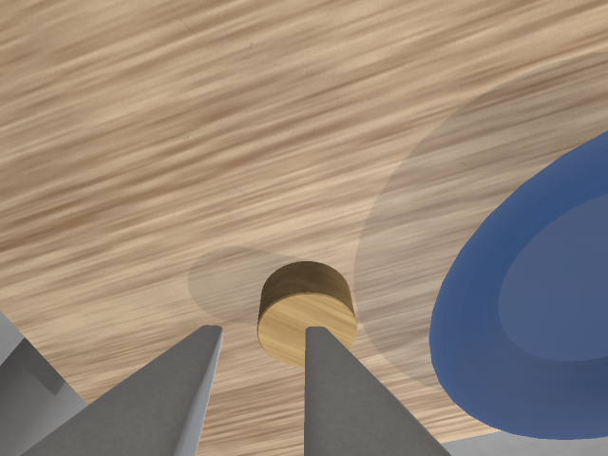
The distance of the cylinder near (x=303, y=307) from the spot at pixel (x=596, y=428) is about 18 centimeters.
The distance of the spot at pixel (x=515, y=309) from the spot at pixel (x=34, y=257) is about 22 centimeters.
The distance of the spot at pixel (x=581, y=160) from the spot at pixel (x=479, y=177) is about 3 centimeters.
The distance of the spot at pixel (x=448, y=372) from the spot at pixel (x=367, y=26) is about 15 centimeters.
In camera coordinates, the cylinder near (x=303, y=307) has a depth of 15 centimeters.
The depth of the spot at pixel (x=596, y=428) is 20 centimeters.
The camera depth at the spot at pixel (x=581, y=160) is 13 centimeters.
The extra depth of the spot at pixel (x=34, y=257) over the spot at pixel (x=367, y=26) is 4 centimeters.
